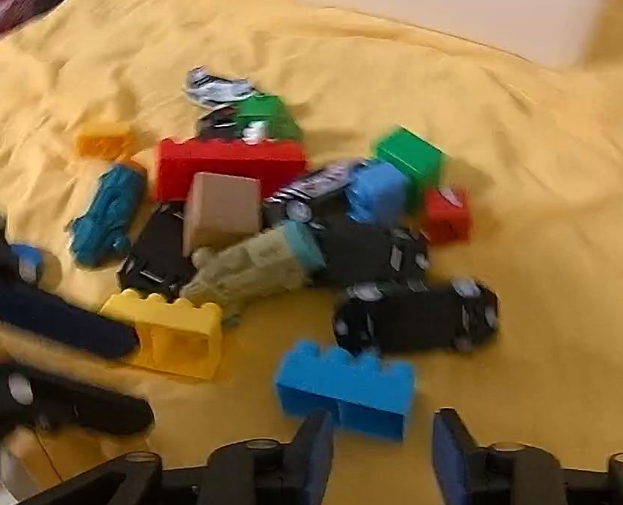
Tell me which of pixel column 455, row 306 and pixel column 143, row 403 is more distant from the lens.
Pixel column 455, row 306
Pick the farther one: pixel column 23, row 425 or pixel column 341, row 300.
Pixel column 341, row 300
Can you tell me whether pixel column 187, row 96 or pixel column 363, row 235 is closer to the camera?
Pixel column 363, row 235
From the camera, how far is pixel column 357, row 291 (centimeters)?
Approximately 21.6 cm
